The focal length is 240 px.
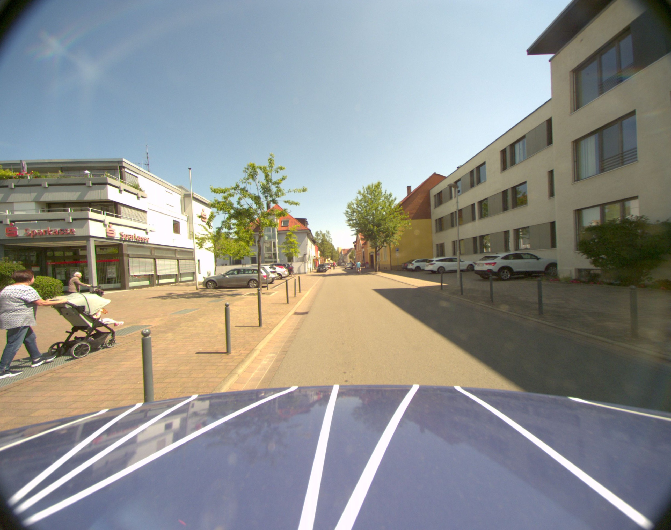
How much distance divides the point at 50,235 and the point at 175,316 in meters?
12.7

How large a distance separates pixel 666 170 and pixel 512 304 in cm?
715

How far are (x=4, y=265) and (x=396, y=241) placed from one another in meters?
28.2

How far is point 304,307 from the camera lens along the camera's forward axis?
9778 mm

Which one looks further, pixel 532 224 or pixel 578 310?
pixel 532 224

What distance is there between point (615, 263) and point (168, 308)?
16.9m

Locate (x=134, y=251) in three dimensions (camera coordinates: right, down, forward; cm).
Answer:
(-1479, -115, 1720)

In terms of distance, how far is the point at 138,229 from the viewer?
58.2 feet

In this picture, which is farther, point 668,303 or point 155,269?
point 155,269

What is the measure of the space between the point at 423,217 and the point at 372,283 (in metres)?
20.3

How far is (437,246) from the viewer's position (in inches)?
1254

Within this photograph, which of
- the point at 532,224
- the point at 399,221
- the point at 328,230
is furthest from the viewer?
the point at 328,230

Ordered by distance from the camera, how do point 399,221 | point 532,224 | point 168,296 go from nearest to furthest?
1. point 168,296
2. point 532,224
3. point 399,221

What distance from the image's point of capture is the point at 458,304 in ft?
28.1

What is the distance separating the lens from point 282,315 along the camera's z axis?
8.03 m

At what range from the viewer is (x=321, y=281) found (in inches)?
851

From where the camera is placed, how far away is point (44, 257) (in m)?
15.8

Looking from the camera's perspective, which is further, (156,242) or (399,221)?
(399,221)

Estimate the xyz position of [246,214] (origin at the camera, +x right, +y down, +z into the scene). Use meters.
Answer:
(-4.40, -2.60, 11.55)

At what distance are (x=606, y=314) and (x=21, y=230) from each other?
26382 mm

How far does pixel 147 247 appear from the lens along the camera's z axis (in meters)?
18.4

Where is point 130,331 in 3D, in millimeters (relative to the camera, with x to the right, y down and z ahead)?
(-5543, 1713, 6325)

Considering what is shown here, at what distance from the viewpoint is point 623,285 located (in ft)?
27.6
